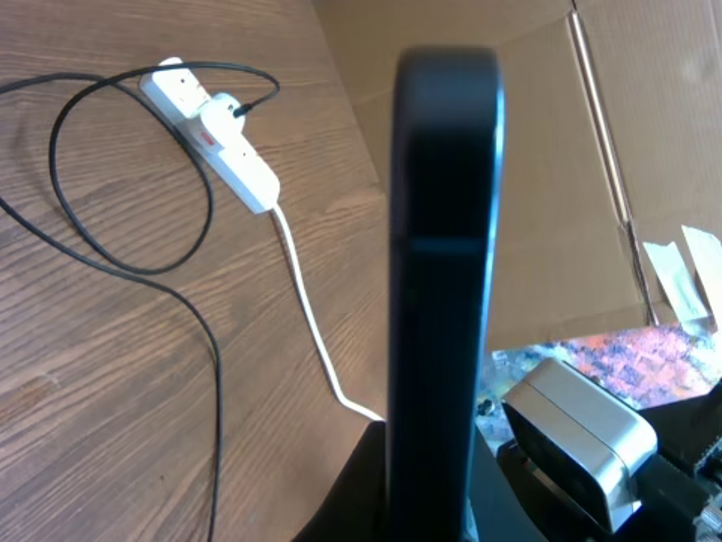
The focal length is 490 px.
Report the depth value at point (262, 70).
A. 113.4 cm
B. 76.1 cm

B

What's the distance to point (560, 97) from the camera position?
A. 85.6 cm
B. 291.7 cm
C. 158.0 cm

A

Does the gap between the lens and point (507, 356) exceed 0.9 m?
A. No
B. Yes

B

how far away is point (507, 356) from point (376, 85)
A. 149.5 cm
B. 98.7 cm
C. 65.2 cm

C

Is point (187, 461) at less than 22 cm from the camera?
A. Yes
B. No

B

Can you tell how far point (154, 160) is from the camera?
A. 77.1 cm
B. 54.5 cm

B

